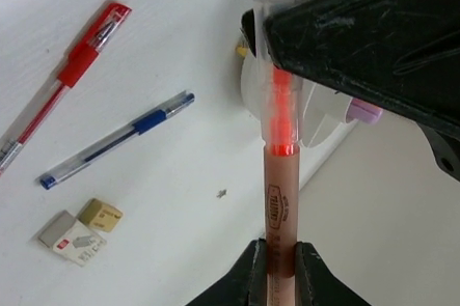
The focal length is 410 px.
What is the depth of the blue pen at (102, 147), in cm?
34.5
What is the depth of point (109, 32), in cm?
26.1
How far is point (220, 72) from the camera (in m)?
0.399
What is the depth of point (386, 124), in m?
0.947
